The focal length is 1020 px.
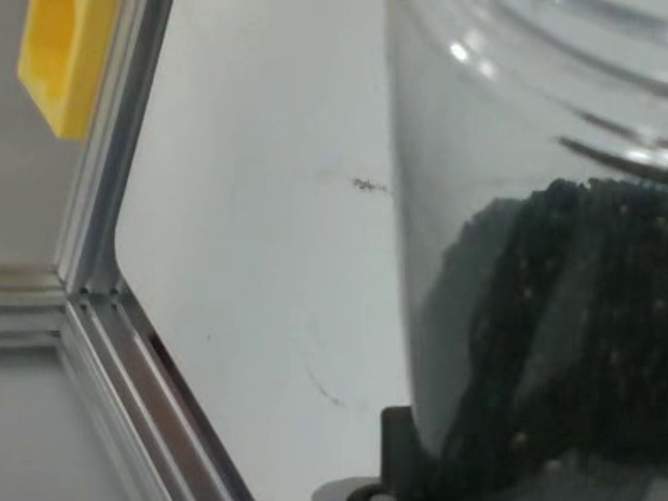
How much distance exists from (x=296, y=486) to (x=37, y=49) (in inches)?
21.60

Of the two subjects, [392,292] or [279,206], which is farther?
[279,206]

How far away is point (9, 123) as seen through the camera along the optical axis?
126.0 cm

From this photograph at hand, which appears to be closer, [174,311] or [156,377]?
[174,311]

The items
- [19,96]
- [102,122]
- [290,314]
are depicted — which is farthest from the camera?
[19,96]

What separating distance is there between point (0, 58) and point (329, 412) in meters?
1.00

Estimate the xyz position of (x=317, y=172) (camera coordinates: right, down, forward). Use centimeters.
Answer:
(-0.9, -4.3, 56.1)

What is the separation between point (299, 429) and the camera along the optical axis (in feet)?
1.88

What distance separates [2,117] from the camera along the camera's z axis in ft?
4.16

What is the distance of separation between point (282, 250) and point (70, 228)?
15.85 inches

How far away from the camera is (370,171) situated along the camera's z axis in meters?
0.52

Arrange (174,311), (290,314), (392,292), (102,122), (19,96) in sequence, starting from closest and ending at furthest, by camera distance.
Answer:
1. (392,292)
2. (290,314)
3. (174,311)
4. (102,122)
5. (19,96)

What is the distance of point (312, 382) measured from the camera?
0.56 meters

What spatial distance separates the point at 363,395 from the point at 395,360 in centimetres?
3.4

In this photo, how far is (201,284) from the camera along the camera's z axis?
26.42 inches

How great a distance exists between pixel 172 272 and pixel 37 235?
1.455 feet

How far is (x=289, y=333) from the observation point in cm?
58.3

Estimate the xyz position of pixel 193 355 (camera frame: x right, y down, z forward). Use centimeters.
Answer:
(-9.3, 6.9, 67.9)

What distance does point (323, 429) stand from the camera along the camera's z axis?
55.3 centimetres

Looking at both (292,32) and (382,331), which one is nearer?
(382,331)

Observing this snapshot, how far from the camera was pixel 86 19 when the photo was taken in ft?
2.81

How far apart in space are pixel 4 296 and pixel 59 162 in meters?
0.34

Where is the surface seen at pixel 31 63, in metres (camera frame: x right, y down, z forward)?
(-0.275, -0.171, 0.959)
